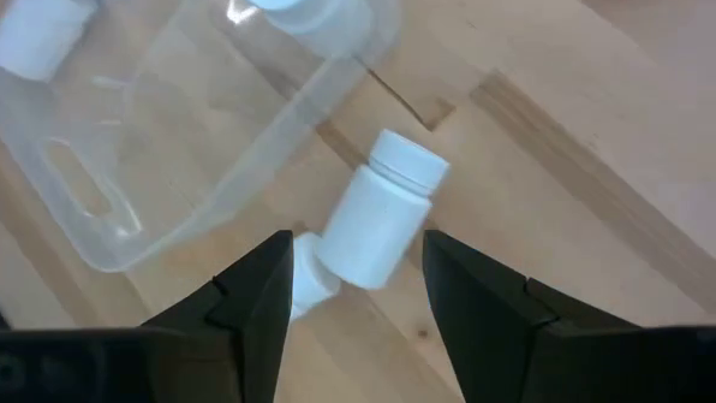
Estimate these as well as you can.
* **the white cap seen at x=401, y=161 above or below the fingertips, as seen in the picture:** above
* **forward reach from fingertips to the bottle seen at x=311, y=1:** 2.7 in
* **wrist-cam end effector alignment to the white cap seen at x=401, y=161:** right: 0.8 in, then up: 0.2 in
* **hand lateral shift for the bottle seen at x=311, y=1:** left: 0.7 in
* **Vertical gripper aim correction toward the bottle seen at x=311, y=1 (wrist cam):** up
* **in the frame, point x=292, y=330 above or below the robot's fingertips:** below
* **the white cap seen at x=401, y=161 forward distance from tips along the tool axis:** 2.7 in
